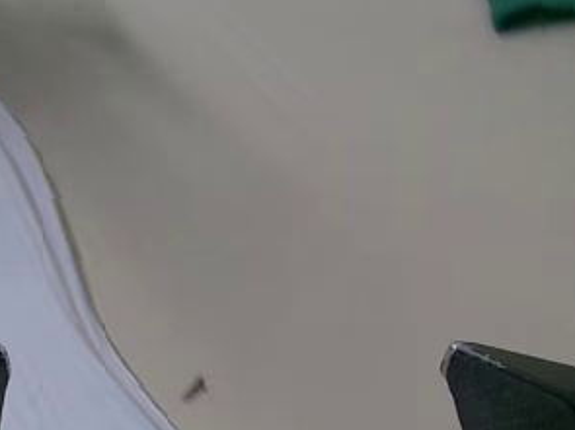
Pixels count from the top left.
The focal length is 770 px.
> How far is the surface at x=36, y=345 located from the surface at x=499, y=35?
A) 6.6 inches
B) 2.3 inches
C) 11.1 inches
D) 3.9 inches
A) 6.6 inches
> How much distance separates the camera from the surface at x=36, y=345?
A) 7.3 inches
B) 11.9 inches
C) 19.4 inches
A) 7.3 inches
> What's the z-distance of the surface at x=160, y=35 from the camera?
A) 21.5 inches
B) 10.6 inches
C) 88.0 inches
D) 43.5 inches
B) 10.6 inches
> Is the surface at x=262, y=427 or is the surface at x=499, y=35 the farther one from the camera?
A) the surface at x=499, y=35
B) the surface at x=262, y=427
A) the surface at x=499, y=35
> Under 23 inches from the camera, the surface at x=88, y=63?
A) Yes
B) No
A) Yes
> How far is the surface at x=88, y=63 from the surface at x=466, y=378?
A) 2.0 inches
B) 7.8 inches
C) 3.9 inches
B) 7.8 inches
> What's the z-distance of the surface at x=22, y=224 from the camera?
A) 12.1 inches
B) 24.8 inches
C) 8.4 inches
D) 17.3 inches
C) 8.4 inches
